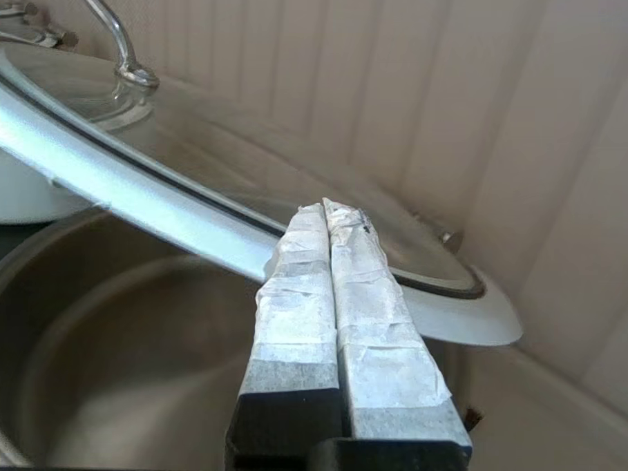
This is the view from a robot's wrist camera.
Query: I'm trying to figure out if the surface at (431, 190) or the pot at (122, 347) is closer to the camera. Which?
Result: The pot at (122, 347).
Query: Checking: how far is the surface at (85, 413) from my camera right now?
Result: ~30.8 cm.
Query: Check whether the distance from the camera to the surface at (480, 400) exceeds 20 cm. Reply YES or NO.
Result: YES.
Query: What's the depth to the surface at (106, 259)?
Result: ~37.4 cm.
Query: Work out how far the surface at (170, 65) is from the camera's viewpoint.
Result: ~72.4 cm.
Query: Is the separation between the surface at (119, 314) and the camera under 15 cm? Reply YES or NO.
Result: NO.
